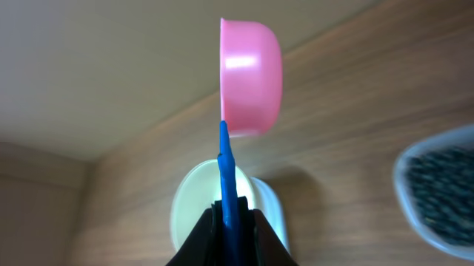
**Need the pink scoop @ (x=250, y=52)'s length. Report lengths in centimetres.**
6.7

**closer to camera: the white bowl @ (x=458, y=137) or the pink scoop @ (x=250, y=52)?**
pink scoop

